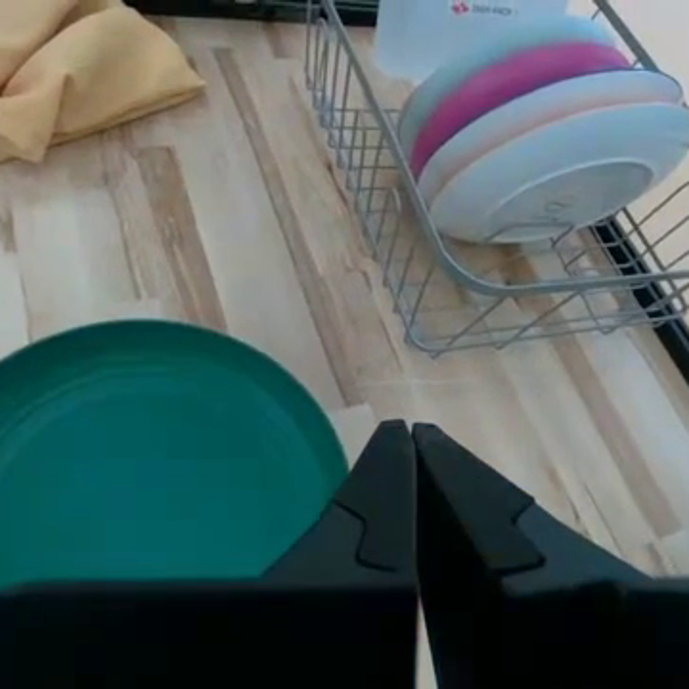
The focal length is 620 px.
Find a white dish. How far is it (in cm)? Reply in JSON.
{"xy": [628, 87], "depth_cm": 42.6}
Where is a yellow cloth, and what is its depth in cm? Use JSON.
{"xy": [2, 77], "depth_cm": 49.1}
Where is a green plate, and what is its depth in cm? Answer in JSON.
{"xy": [131, 458], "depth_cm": 39.3}
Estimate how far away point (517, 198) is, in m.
0.465
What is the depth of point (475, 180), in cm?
45.0
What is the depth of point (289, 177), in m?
0.583
